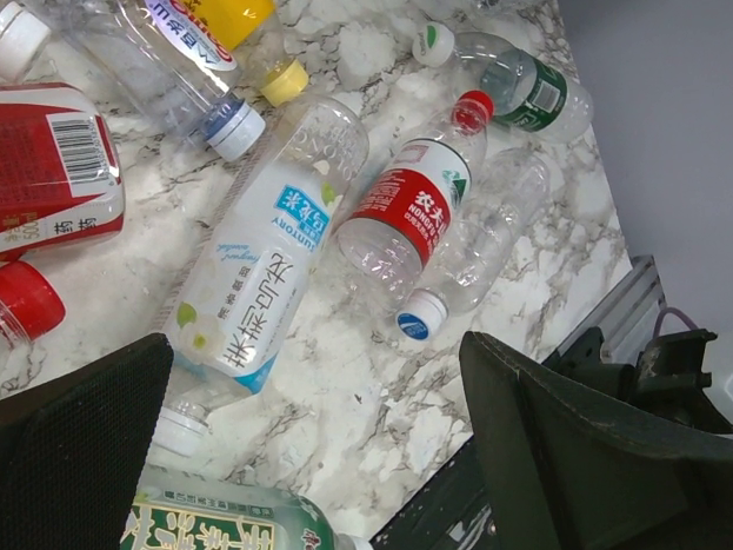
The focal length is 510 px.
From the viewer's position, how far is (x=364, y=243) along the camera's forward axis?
31.9cm

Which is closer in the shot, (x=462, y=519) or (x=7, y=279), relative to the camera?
(x=7, y=279)

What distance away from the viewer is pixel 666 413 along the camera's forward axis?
44.8 centimetres

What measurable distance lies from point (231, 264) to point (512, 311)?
338mm

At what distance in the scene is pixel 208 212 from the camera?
302 millimetres

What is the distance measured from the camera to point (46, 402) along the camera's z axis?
0.287 ft

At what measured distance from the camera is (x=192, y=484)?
231 millimetres

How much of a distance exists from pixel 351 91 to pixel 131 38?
18.8 centimetres

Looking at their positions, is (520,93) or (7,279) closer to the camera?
(7,279)

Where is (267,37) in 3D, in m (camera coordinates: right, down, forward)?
(-0.060, -0.143, 0.305)

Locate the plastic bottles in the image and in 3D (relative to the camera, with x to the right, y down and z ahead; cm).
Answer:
(259, 273), at (-5.3, -0.1, 25.0)

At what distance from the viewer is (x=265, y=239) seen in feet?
0.839

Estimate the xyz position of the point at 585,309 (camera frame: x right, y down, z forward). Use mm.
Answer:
(258, 41, 616)

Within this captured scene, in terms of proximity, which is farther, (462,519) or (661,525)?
(462,519)

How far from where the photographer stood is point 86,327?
24.9 cm

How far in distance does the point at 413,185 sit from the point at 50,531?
295 millimetres

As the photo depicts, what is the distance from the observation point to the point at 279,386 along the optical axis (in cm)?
32.1

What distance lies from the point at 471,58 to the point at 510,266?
7.87 inches
